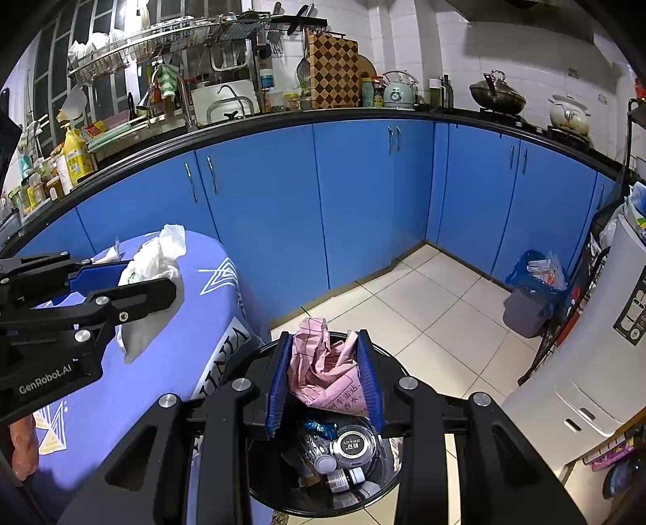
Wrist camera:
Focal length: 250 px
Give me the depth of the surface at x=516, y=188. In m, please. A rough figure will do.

~0.77 m

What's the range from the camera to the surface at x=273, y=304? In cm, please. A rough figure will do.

~94 cm

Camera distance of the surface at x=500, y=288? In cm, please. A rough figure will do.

~104 cm

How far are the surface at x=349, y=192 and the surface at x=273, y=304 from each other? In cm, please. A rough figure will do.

~51 cm

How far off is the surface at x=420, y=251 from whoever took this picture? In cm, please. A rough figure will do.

~135 cm

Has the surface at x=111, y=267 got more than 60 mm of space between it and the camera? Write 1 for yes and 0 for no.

1

